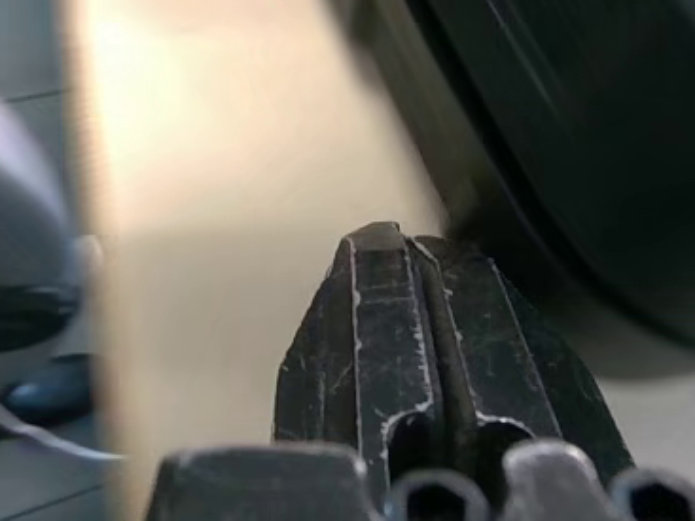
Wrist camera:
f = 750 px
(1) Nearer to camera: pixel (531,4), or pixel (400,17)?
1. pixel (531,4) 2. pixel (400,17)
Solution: 1
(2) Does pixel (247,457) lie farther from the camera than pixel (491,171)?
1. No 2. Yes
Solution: 1
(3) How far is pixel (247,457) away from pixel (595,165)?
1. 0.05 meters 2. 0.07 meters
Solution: 1
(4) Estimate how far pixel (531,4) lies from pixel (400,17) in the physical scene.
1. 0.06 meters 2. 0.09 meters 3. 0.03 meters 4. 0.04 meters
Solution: 3
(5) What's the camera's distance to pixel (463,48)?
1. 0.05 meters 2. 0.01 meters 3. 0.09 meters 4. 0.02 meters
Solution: 3
